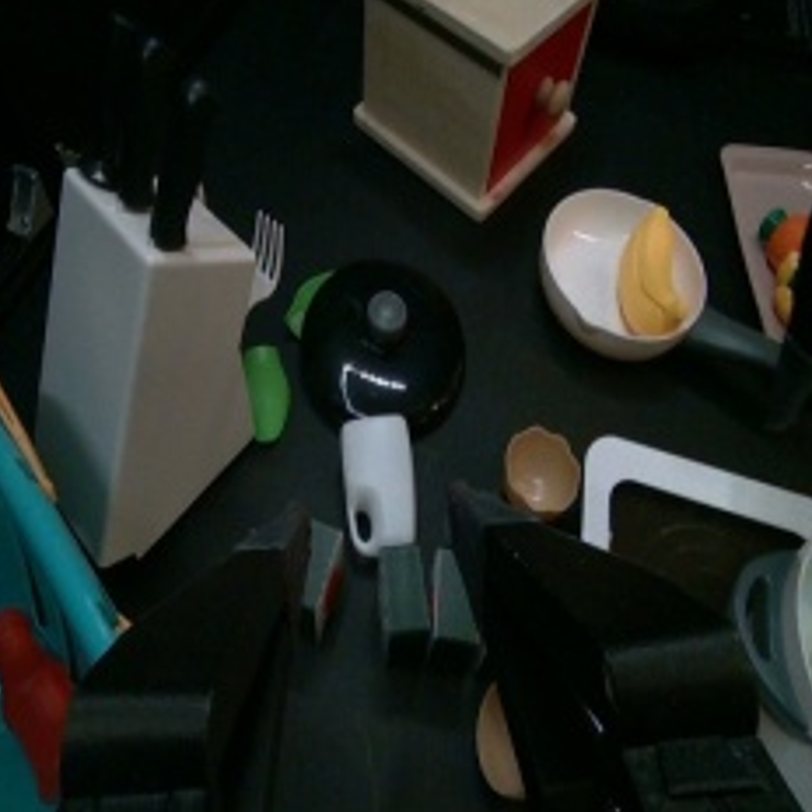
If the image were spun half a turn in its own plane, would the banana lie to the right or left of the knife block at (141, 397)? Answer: left
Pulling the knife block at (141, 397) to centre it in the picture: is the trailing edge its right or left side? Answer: left
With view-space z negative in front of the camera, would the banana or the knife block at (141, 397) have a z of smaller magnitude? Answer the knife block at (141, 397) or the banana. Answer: the knife block
